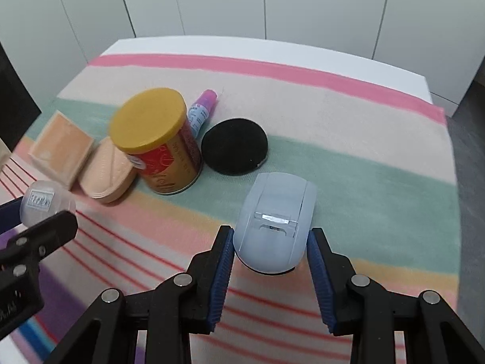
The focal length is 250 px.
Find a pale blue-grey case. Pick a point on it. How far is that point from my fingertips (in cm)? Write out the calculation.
Where the fingertips would meet: at (269, 238), depth ~ 12.9 cm
Pale blue-grey case: at (273, 223), depth ~ 12.1 cm
Forward = object depth - fingertip depth = 12.1 - 12.9 = -0.8 cm
Right of the fingertips ~ 0.2 cm
Down from the fingertips ~ -1.0 cm
Straight-line distance = sqrt(forward**2 + right**2 + down**2) = sqrt((-0.8)**2 + 0.2**2 + (-1.0)**2) = 1.3 cm
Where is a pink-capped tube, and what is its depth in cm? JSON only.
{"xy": [201, 111], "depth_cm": 21.2}
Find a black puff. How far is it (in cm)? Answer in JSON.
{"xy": [234, 147], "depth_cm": 19.7}
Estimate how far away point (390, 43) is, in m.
0.77
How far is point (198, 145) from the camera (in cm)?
20.9
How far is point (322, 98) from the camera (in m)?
0.24
